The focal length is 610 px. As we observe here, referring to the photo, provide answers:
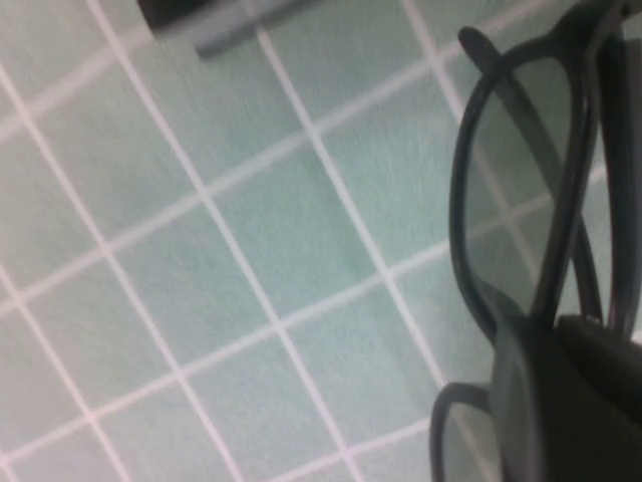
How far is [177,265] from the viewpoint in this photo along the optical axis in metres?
0.205

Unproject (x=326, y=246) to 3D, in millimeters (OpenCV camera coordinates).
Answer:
(2, -2, 195)

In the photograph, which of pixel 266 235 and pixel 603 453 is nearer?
pixel 603 453

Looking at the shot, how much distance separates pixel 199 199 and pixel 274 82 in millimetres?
44

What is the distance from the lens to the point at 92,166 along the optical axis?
20.1 centimetres

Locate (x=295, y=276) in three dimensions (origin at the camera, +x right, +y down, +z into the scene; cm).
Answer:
(-0.8, 0.7, 19.9)

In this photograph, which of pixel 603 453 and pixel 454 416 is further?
pixel 454 416

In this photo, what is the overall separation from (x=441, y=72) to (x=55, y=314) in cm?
15.4

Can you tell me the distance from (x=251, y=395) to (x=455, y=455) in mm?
72

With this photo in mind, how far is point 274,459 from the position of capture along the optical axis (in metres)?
0.217

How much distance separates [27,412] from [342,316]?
0.126 meters

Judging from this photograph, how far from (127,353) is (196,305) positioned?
0.033 m

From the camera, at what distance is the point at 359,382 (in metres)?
0.205

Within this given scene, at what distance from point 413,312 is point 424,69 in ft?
0.245

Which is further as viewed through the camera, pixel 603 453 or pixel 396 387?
pixel 396 387

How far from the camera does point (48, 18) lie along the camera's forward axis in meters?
0.190

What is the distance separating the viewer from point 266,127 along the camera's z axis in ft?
0.604

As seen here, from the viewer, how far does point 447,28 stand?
0.169m

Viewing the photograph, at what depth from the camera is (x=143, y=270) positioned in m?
0.207

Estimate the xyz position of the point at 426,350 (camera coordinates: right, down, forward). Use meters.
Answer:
(0.035, 0.032, 0.199)

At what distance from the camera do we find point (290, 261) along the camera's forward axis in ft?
0.653
